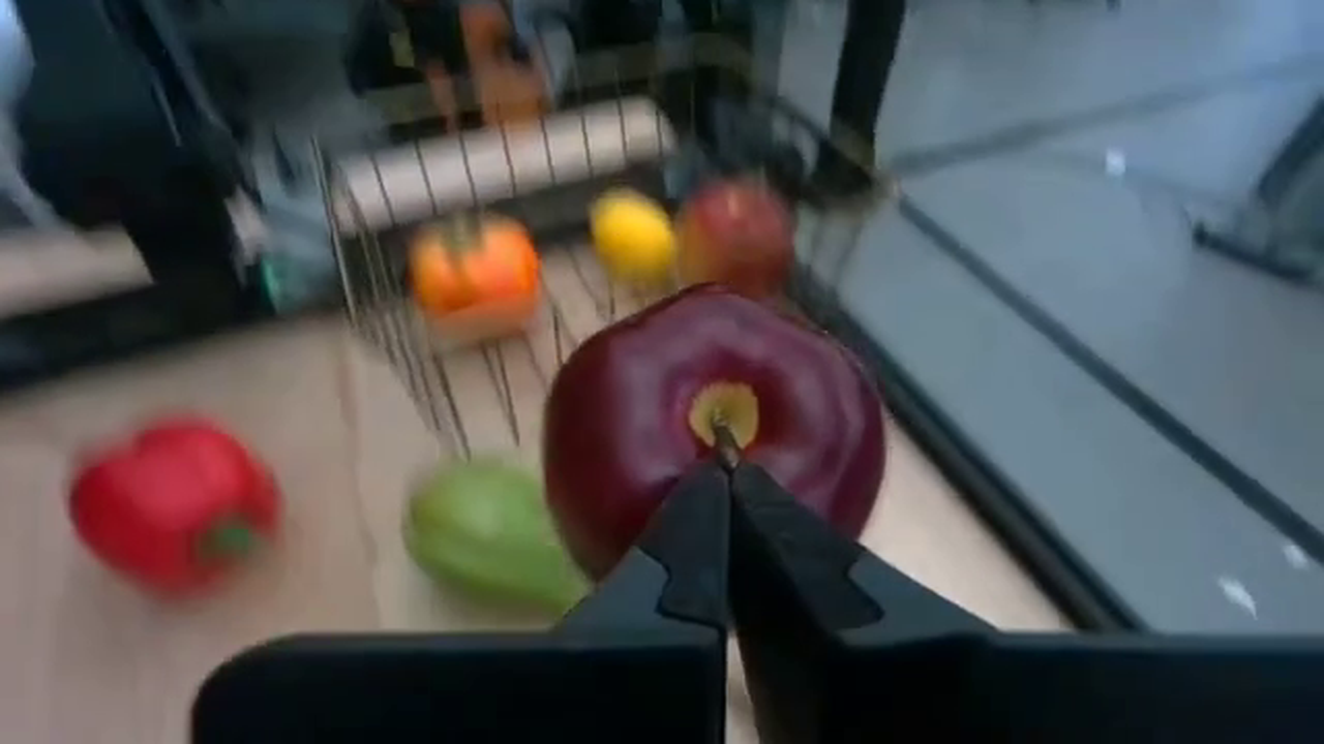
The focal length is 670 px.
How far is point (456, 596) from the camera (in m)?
0.330
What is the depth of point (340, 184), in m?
0.548
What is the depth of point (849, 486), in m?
0.122
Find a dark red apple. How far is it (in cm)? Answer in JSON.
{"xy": [710, 358], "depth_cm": 12.8}
